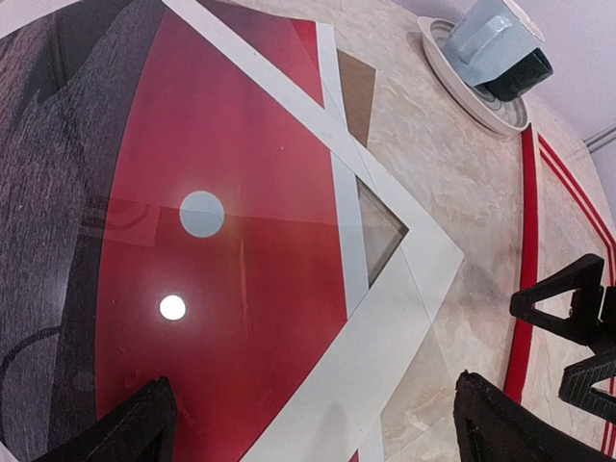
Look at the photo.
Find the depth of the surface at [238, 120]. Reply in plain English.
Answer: The depth is 20.2 cm.
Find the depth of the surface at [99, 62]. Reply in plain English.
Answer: The depth is 17.4 cm.
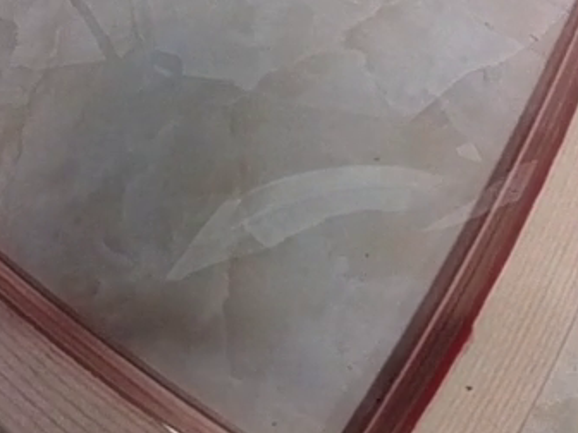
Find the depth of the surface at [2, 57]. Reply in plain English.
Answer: The depth is 13.2 cm.
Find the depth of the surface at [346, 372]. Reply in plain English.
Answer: The depth is 10.8 cm.
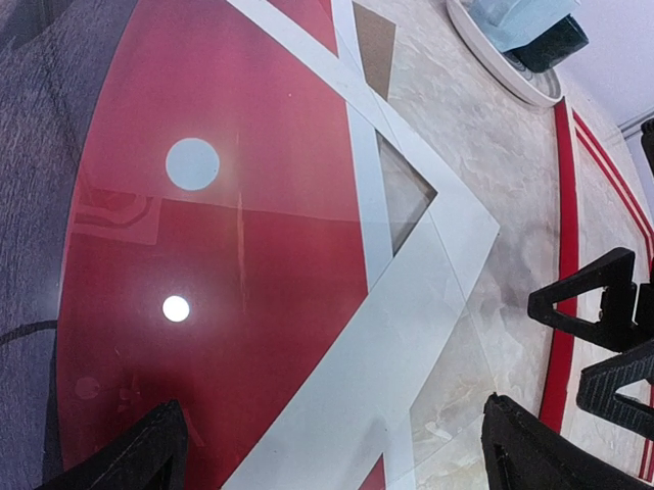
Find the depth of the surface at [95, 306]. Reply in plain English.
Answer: The depth is 11.3 cm.
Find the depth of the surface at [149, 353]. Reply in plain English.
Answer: The depth is 11.7 cm.
